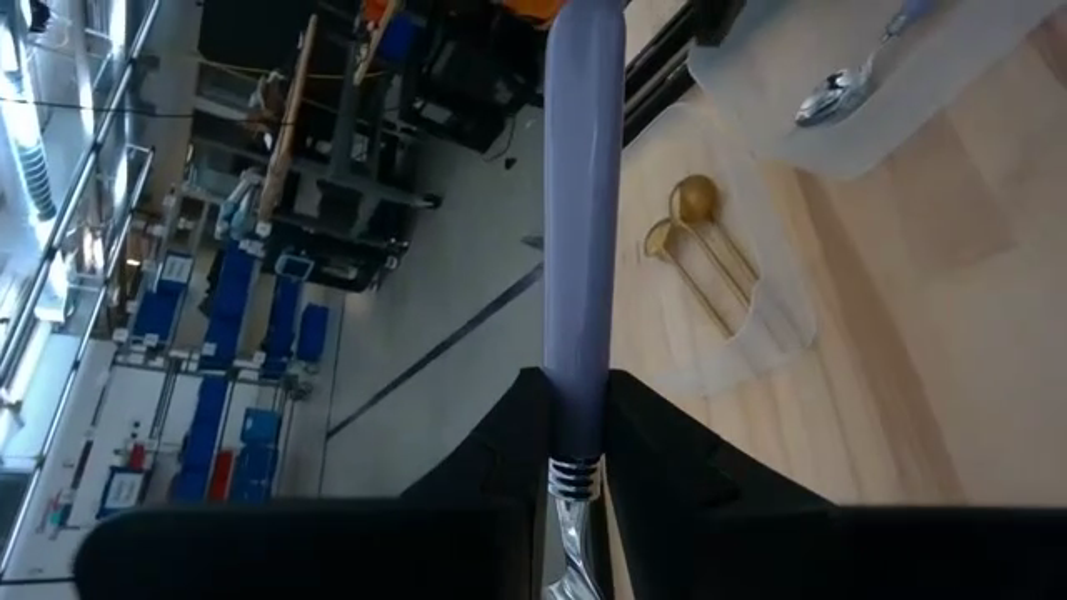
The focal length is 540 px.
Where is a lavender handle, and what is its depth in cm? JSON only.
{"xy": [587, 39], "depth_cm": 9.1}
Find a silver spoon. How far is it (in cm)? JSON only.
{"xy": [839, 97], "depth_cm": 36.6}
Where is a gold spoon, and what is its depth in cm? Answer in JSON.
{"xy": [657, 239], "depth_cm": 48.0}
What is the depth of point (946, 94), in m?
0.316
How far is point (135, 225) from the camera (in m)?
5.221
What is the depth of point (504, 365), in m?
2.396
